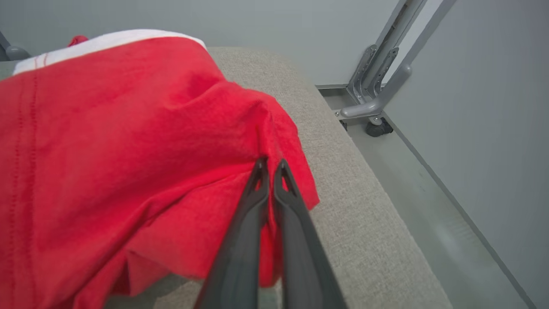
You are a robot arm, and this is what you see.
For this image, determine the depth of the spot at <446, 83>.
That's 50.9 centimeters.

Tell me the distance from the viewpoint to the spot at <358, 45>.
66.2 centimeters.

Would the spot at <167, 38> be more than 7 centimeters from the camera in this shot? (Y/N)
Y

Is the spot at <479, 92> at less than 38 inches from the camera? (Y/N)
Y

